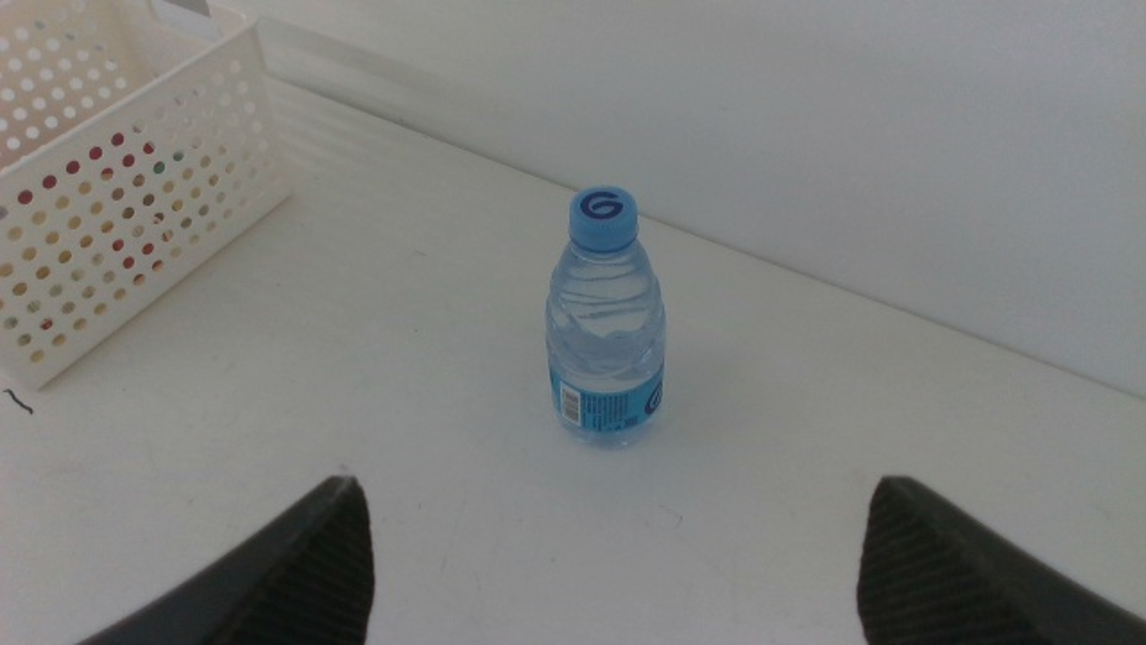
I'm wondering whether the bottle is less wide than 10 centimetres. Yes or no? yes
